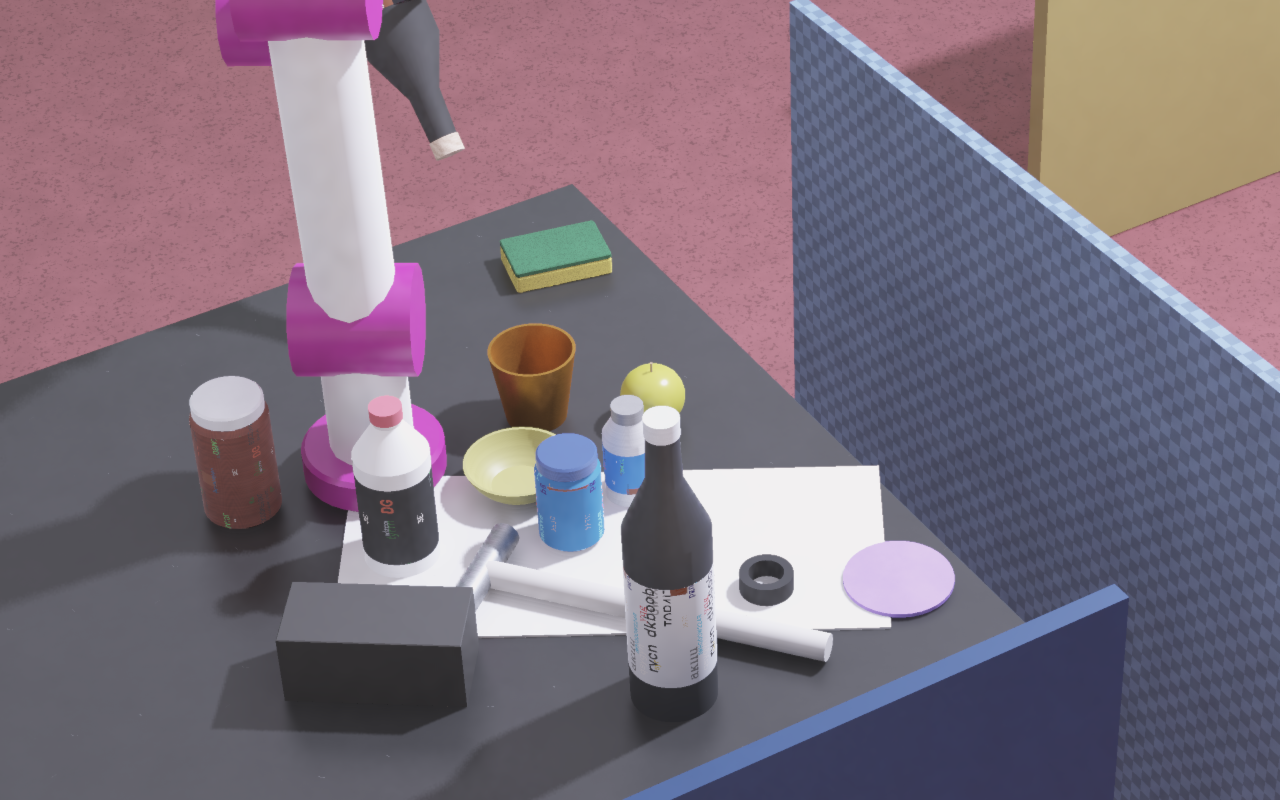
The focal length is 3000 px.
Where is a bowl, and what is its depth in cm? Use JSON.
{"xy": [505, 464], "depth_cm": 283.1}
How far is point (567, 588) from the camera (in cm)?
266.1
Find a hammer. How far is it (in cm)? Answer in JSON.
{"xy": [612, 599], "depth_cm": 264.8}
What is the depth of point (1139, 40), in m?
4.313
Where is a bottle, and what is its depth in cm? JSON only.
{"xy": [669, 583], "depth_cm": 246.1}
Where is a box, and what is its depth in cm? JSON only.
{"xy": [378, 644], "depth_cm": 254.6}
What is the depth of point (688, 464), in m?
2.833
